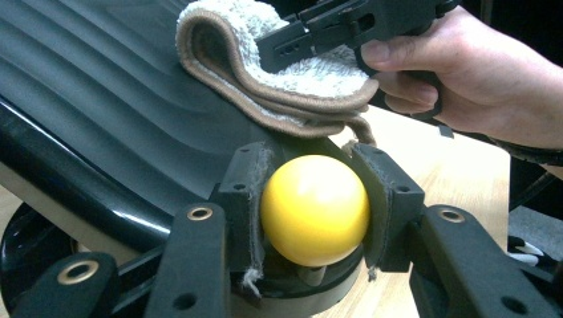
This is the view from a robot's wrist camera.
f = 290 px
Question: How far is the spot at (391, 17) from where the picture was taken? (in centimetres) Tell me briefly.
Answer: 16.4cm or so.

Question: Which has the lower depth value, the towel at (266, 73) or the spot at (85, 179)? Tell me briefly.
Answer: The spot at (85, 179) is nearer the lens.

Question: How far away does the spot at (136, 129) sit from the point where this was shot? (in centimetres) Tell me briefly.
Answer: 14.4cm, roughly.

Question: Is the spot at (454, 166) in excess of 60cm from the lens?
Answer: no

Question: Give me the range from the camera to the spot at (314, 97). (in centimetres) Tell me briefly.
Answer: Depth: 17.9cm.

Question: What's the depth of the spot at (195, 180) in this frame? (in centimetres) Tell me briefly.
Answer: That's 12.9cm.

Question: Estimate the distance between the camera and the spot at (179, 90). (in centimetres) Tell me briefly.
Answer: Close to 18.1cm.

